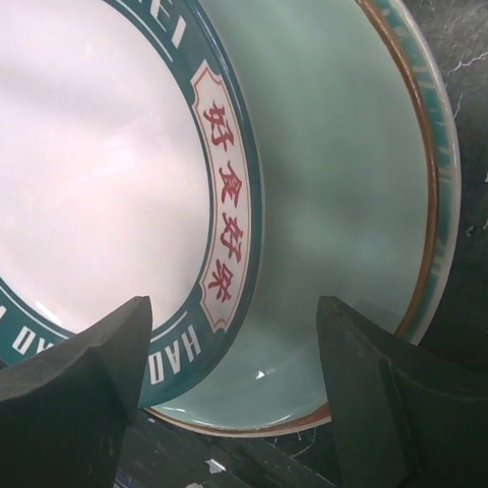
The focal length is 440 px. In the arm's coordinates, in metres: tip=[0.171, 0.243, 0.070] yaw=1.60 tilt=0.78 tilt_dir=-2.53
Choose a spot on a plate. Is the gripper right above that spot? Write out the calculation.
Plate: pixel (57, 107)
Where the gripper would land: (218, 299)
Gap right in the picture: about -0.081 m
Gap up in the picture: about 0.066 m
Picture right, in the arm's axes = (cos(yaw), sin(yaw)) = (cos(1.60), sin(1.60)) = (-0.029, 1.000)
Picture up, in the arm's axes = (-sin(yaw), cos(yaw)) = (-1.000, -0.029)
Move = gap right * picture right + gap up * picture up = -0.081 * (-0.029, 1.000) + 0.066 * (-1.000, -0.029) = (-0.064, -0.083) m
New position = tip + move = (0.171, 0.243) + (-0.064, -0.083) = (0.107, 0.160) m
Distance to move = sqrt((-0.064)^2 + (-0.083)^2) = 0.105 m
Lined up (within 0.02 m)? 0.105 >= 0.02, so no
